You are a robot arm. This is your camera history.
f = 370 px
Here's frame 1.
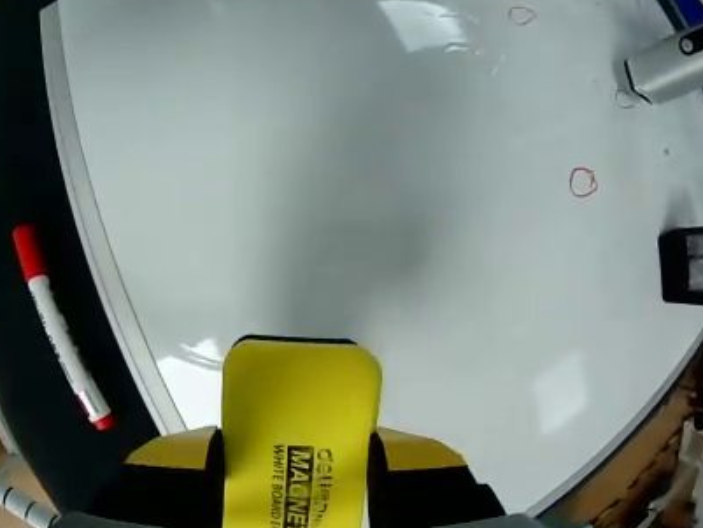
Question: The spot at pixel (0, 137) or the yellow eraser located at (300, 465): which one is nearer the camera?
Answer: It's the yellow eraser located at (300, 465).

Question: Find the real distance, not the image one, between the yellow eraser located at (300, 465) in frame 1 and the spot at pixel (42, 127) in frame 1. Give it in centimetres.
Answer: The distance is about 26.1 centimetres.

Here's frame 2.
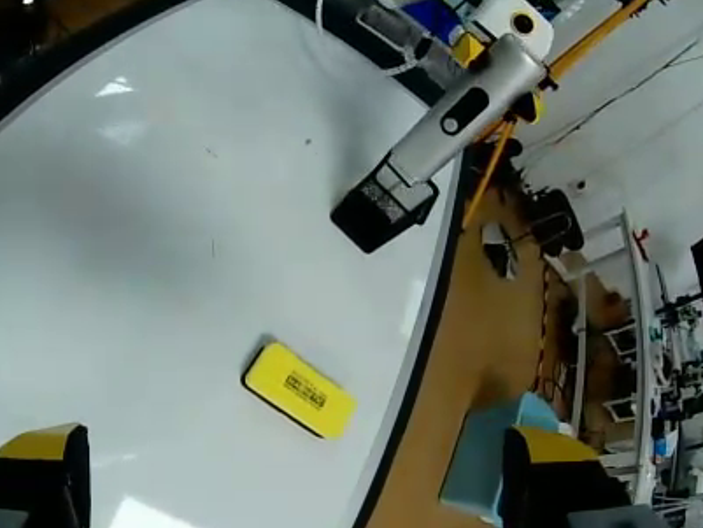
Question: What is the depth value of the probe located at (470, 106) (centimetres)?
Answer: 28.9 centimetres from the camera.

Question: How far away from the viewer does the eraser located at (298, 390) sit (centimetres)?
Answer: The eraser located at (298, 390) sits about 33.2 centimetres away.

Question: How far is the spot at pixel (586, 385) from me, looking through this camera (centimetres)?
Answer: 232.1 centimetres, roughly.

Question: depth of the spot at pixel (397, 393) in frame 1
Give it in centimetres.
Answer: 22.2 centimetres from the camera.

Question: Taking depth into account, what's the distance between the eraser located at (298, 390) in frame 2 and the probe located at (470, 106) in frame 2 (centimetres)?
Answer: About 30.0 centimetres.

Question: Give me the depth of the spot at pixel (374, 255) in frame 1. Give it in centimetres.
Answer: Its depth is about 22.0 centimetres.

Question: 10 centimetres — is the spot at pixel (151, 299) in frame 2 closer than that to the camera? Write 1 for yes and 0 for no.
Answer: 0

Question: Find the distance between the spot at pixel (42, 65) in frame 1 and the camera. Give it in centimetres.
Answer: Somewhere near 17.2 centimetres.

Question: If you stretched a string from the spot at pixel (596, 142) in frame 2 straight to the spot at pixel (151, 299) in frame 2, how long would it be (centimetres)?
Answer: The distance is about 290.1 centimetres.

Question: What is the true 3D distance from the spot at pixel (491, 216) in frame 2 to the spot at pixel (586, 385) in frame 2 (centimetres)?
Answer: Estimated: 152.5 centimetres.

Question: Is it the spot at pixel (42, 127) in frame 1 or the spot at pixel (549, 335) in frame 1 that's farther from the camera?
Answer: The spot at pixel (549, 335) in frame 1 sits farther back.

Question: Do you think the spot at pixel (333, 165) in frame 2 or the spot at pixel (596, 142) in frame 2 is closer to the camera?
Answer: The spot at pixel (333, 165) in frame 2 is in front.

